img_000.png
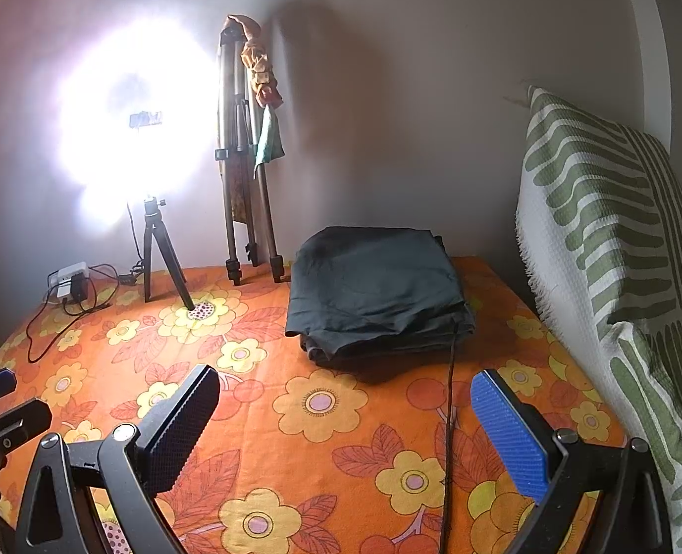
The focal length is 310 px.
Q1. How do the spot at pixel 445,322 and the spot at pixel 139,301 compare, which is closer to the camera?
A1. The spot at pixel 445,322

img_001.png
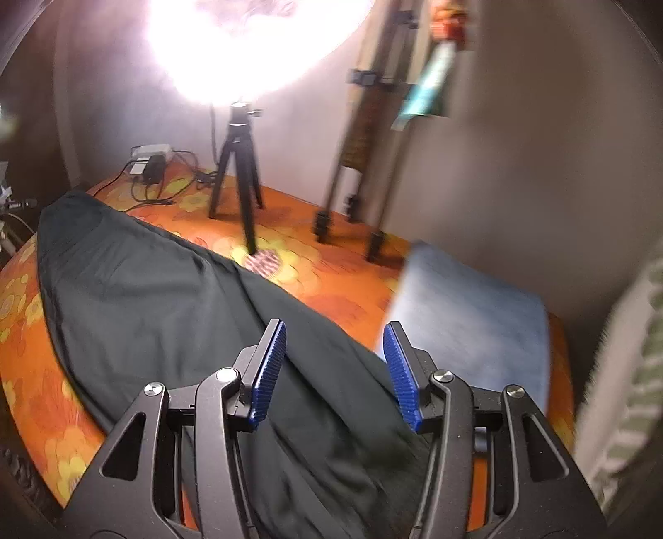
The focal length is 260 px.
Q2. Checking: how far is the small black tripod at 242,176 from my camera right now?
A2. 30.8 centimeters

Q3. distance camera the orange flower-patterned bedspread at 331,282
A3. 36.6 centimeters

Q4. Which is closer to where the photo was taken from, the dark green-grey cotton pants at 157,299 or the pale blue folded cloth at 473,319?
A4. The dark green-grey cotton pants

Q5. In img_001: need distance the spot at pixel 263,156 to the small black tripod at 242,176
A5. 18.0 centimeters

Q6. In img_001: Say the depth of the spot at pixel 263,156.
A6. 45.7 centimeters

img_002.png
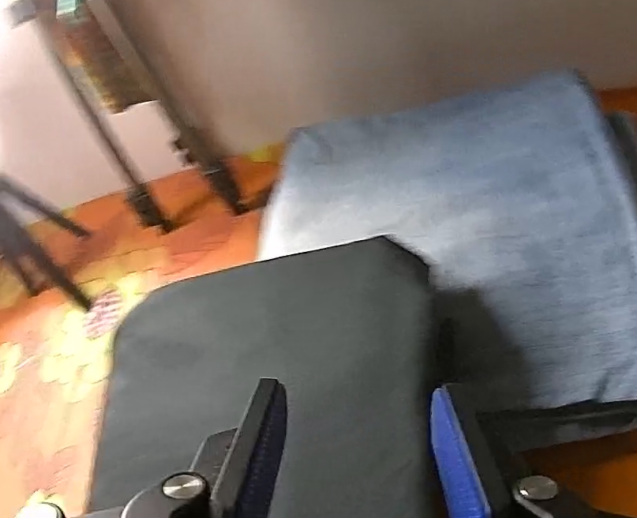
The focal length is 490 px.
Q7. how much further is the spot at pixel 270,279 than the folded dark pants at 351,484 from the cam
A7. 7.4 centimeters

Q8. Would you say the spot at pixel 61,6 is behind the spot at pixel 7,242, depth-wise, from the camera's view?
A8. No

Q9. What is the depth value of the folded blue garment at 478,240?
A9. 26.7 centimeters

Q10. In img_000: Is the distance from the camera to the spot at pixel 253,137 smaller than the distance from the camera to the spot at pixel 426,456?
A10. No

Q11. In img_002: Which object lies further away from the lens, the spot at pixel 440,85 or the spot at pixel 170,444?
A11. The spot at pixel 440,85

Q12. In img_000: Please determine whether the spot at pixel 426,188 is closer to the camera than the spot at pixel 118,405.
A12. No

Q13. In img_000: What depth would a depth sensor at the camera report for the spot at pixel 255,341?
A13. 39.6 centimeters

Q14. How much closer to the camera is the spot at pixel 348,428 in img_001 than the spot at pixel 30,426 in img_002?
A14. 18.4 centimeters

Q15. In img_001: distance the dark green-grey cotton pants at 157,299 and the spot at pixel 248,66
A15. 39.6 centimeters

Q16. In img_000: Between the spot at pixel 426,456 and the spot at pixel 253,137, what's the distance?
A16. 49.1 centimeters

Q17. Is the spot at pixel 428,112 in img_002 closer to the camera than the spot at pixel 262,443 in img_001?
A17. No

